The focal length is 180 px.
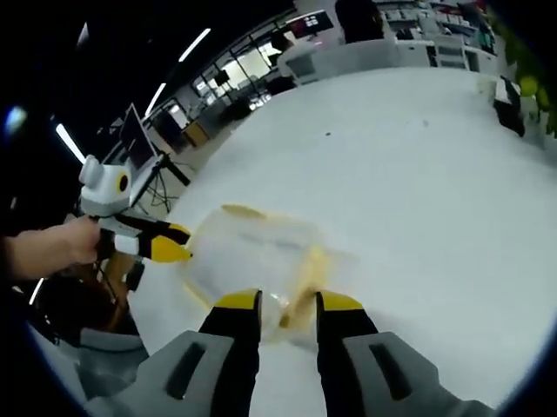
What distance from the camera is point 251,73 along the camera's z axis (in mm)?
3911

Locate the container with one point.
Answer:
(251, 253)

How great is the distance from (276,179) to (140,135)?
0.565m

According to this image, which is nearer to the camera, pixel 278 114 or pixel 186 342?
pixel 186 342

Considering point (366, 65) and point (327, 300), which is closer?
point (327, 300)

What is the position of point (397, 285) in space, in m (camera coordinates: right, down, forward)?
(0.107, 0.071, 0.144)

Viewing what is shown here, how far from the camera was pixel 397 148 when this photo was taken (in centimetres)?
24.7

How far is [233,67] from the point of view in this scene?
3.728 meters

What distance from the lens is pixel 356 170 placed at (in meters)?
0.261

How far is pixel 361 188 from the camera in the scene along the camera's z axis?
236 millimetres

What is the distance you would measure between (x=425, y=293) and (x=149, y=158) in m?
0.816

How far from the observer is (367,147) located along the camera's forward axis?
0.923 feet

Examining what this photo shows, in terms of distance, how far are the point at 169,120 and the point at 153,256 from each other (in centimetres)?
572.7

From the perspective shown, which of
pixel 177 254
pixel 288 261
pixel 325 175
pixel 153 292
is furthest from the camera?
pixel 153 292

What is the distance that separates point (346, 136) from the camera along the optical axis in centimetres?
32.7

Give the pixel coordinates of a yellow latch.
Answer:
(306, 286)

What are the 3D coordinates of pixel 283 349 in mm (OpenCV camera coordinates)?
(-3, 145, 153)

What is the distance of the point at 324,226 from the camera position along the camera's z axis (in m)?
0.229

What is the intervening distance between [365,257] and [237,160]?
445mm

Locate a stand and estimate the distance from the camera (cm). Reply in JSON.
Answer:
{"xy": [175, 170], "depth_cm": 73.1}
